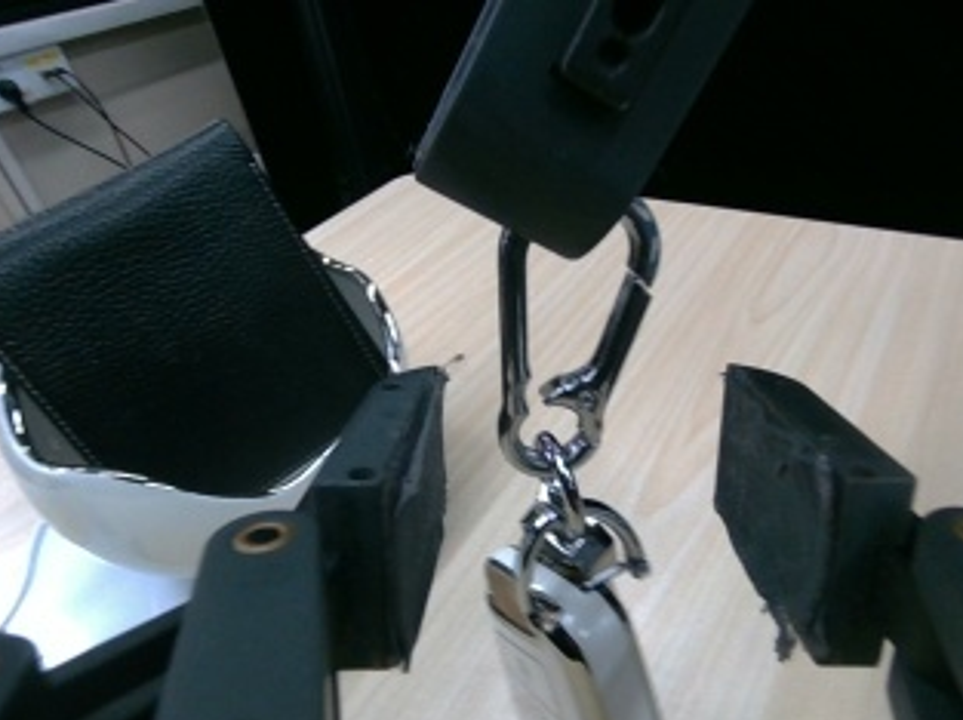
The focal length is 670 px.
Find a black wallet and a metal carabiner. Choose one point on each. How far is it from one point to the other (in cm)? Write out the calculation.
Black wallet: pixel (158, 315), depth ~ 21.3 cm
Metal carabiner: pixel (573, 392), depth ~ 9.9 cm
Offset in the image plane ~ 12.8 cm
Depth offset = 21.3 - 9.9 = 11.4 cm
Total distance = sqrt(offset in the image plane**2 + depth offset**2) = sqrt(12.8**2 + 11.4**2) = 17.1 cm
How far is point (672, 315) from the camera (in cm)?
36.8
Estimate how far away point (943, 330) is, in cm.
33.0
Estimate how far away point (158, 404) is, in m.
0.215
